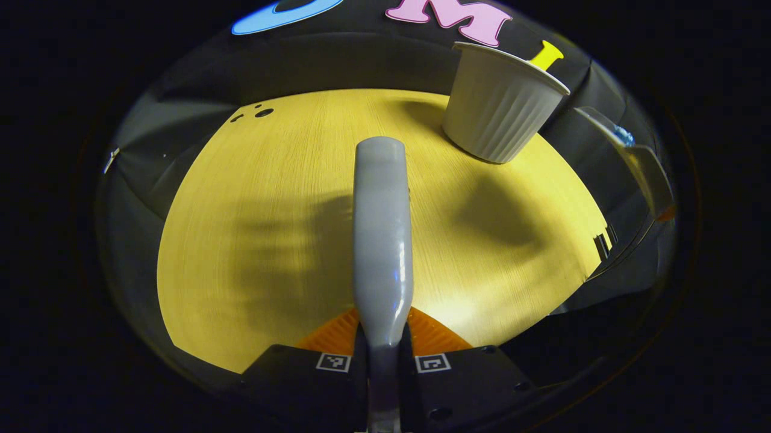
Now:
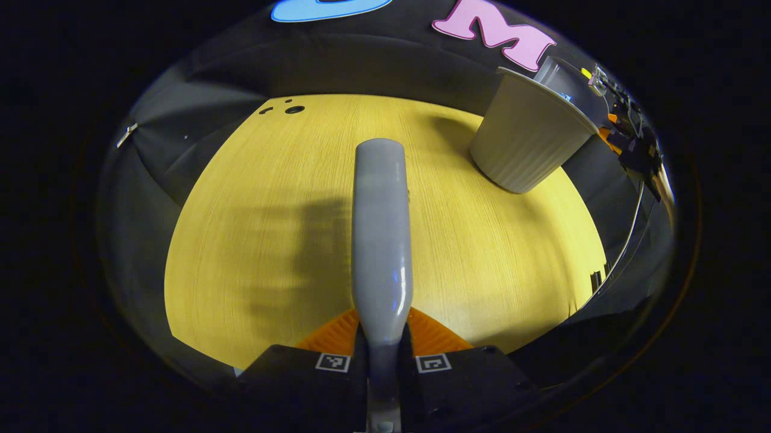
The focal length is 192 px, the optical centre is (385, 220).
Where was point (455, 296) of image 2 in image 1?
[448, 279]
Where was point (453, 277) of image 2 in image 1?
[442, 259]
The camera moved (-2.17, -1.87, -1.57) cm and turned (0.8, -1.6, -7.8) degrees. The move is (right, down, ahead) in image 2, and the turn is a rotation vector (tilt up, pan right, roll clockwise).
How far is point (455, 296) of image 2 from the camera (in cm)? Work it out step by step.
In image 1: (448, 279)
Lens distortion: too large to triangulate
Depth: about 20.8 cm
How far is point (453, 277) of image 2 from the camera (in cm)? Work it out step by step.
In image 1: (442, 259)
Lens distortion: too large to triangulate
Depth: about 22.0 cm
